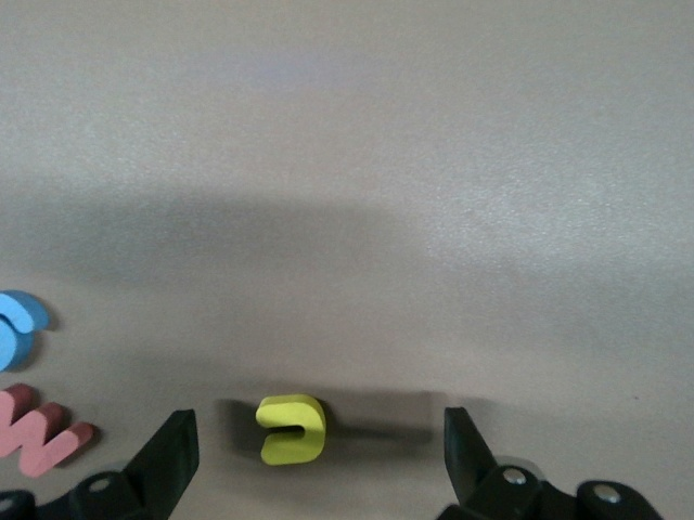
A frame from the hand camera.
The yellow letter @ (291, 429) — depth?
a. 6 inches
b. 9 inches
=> a.
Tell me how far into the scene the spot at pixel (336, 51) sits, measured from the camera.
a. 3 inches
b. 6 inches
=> b.
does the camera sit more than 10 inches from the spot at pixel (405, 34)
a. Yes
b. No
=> b.
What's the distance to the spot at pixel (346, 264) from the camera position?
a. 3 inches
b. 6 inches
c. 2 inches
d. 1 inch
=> b.
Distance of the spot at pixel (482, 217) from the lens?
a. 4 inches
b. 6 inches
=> b.
